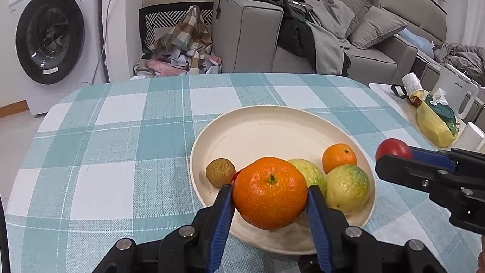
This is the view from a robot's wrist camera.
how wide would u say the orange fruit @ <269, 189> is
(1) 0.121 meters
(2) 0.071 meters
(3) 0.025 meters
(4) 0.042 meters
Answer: 4
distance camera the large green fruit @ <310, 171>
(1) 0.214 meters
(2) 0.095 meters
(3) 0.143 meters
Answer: 1
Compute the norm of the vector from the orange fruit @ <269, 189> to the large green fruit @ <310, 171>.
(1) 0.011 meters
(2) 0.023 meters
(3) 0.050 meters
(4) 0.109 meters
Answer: 4
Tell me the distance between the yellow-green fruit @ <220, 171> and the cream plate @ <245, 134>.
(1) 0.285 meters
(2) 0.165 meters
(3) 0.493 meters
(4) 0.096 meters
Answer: 4
